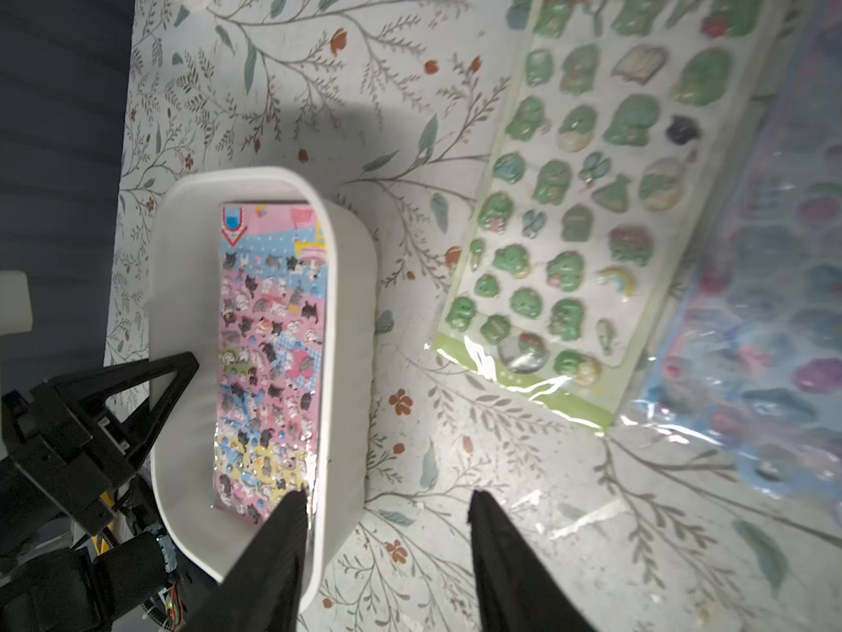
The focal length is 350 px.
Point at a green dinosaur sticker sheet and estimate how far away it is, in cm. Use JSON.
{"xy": [637, 75], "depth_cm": 15.4}
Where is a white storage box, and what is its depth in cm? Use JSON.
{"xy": [212, 534], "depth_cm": 26.6}
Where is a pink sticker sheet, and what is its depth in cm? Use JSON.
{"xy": [272, 306], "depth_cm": 24.4}
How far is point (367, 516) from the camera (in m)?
0.251
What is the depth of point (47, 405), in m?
0.202
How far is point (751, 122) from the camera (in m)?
0.135
